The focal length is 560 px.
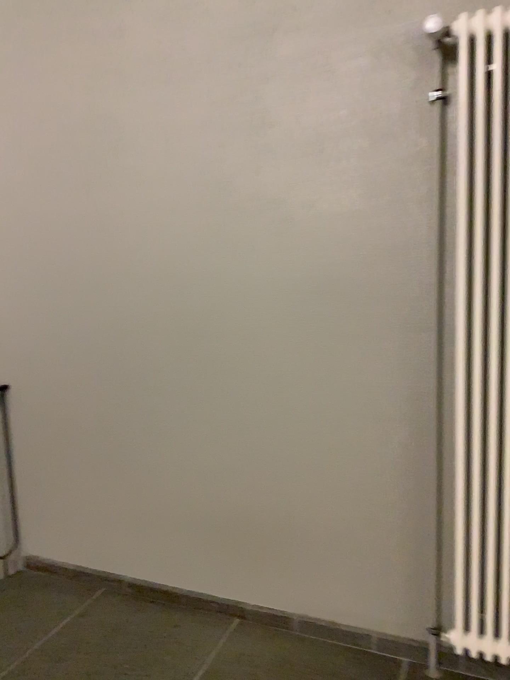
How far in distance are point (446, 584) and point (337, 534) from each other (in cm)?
41

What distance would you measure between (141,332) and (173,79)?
1.00m

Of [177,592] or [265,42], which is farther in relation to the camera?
[177,592]

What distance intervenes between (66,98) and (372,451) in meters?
1.88

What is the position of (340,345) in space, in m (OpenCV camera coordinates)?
(0.31, 0.05, 2.02)

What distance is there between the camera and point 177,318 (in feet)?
7.48

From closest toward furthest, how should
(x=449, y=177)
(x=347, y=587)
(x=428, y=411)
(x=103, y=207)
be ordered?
(x=449, y=177) < (x=428, y=411) < (x=347, y=587) < (x=103, y=207)

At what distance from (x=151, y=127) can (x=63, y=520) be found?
1834mm

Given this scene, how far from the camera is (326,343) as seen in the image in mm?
2037

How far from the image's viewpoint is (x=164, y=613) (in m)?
2.35

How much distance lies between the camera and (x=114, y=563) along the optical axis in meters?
2.58

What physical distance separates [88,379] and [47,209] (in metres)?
0.77

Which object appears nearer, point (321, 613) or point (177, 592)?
point (321, 613)

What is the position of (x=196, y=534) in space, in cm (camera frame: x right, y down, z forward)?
(-24, 85, 238)

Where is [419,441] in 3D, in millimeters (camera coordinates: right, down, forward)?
(571, 373, 1942)

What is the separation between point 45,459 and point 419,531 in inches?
68.1

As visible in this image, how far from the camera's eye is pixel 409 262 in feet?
6.17

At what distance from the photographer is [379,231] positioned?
1.91 metres

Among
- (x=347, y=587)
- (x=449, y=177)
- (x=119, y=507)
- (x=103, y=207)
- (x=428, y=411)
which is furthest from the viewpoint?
(x=119, y=507)

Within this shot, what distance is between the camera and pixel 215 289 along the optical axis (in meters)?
2.19

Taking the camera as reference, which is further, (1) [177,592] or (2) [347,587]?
(1) [177,592]

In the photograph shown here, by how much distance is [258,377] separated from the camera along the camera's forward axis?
2168mm

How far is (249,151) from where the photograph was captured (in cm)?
206
